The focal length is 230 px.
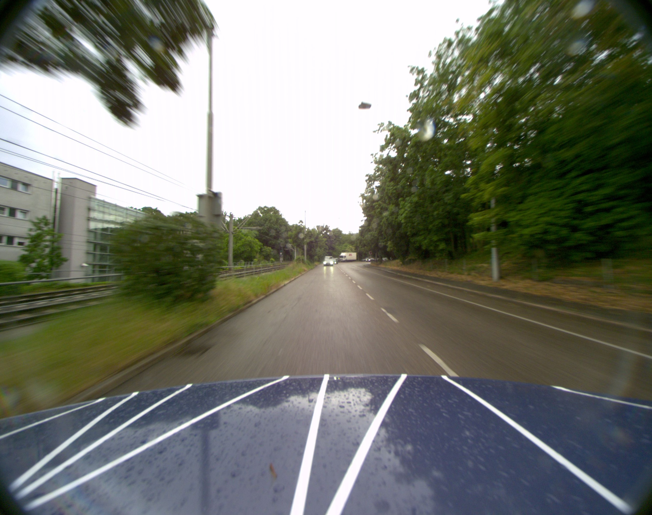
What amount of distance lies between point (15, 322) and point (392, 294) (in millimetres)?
12563

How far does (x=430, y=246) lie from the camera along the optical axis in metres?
17.9

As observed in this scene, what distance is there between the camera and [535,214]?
29.1ft

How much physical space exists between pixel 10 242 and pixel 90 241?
6.33 meters

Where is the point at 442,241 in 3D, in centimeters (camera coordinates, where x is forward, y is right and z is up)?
(1811, 910, 145)

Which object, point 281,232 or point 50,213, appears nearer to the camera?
point 50,213

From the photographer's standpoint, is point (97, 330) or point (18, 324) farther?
point (18, 324)

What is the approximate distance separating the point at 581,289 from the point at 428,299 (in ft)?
17.0

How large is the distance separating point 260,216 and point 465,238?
69300 mm

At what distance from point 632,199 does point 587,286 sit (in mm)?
2975

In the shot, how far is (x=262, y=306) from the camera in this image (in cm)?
832

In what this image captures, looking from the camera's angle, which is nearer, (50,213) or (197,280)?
(197,280)

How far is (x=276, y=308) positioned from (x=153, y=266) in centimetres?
375

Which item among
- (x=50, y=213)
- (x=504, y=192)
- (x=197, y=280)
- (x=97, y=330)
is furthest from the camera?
(x=50, y=213)

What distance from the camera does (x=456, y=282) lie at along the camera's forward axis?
14567mm

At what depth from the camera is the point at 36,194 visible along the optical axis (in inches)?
927

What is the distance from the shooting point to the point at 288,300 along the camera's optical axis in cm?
950

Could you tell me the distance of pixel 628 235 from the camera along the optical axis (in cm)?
733

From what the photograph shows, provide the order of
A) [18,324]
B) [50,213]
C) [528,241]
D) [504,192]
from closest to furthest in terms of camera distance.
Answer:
[18,324], [528,241], [504,192], [50,213]

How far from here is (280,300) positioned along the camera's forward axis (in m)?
9.44

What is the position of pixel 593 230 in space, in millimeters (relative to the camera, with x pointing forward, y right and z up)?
(7752, 9023, 1008)

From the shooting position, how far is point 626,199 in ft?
23.1

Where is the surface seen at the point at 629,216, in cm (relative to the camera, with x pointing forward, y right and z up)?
(706, 932, 133)
